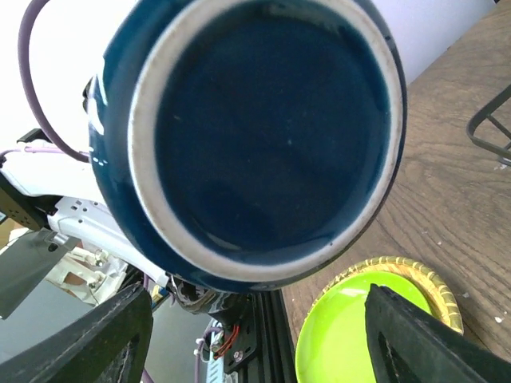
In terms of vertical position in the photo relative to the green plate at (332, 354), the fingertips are further up.
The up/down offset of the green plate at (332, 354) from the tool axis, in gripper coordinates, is 23 cm down.
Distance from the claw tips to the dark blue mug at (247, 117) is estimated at 6 cm.
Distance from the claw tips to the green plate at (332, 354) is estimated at 29 cm.
